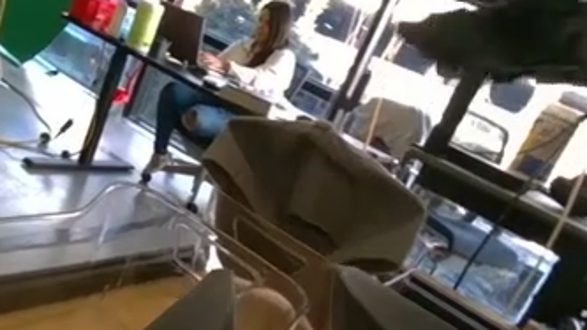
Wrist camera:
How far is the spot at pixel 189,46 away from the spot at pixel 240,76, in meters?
0.37 m
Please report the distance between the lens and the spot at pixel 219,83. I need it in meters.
2.58 m
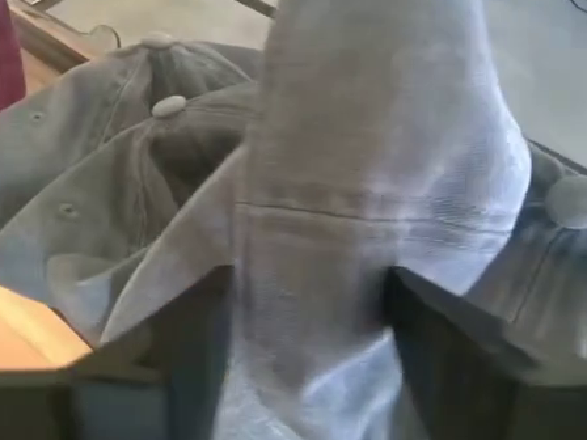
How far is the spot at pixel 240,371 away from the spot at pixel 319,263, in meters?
0.04 m
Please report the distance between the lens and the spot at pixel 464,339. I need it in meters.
0.08 m
